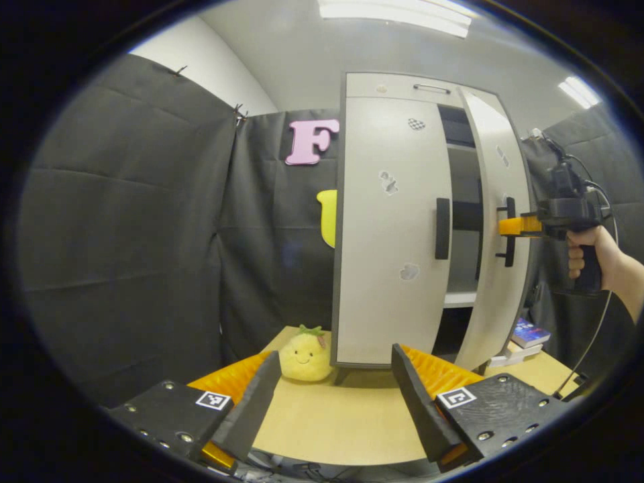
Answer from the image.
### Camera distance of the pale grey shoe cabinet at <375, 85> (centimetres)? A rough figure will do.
Looking through the camera, the pale grey shoe cabinet at <375, 85> is about 44 cm away.

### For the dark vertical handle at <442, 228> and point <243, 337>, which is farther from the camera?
Out of the dark vertical handle at <442, 228> and point <243, 337>, the one further from the camera is point <243, 337>.

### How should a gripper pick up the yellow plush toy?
It should grasp the toy gently around its sides, since it is soft and easily squeezed.

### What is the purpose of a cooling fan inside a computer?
A cooling fan moves air through the computer to carry heat away from its components.

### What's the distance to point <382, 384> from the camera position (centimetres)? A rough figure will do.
In camera coordinates, point <382, 384> has a depth of 53 cm.

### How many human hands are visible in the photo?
One hand

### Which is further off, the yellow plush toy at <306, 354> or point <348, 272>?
Of the yellow plush toy at <306, 354> and point <348, 272>, the one with the larger depth is the yellow plush toy at <306, 354>.

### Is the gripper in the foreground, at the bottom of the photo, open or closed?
The gripper in the foreground is open.

